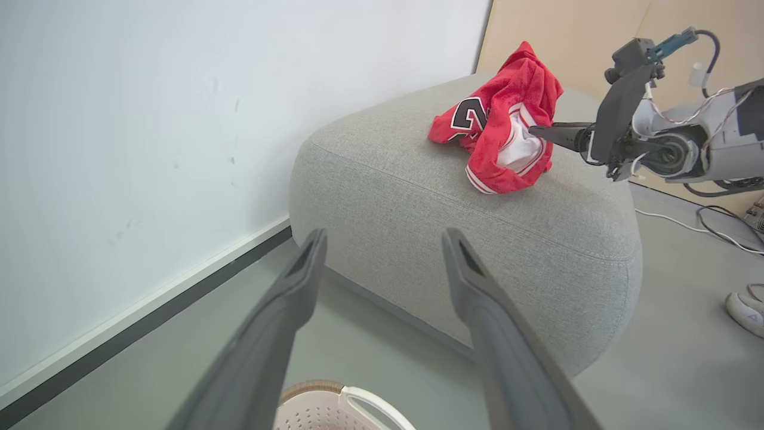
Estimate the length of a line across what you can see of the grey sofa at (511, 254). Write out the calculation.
Physical size ≈ 52.0 cm
Opposite edges: (338, 119), (617, 337)
Apparent size = √((617 - 338)² + (337 - 119)²) = 354 px
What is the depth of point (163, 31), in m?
0.344
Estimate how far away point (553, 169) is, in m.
0.416
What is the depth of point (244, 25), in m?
0.426
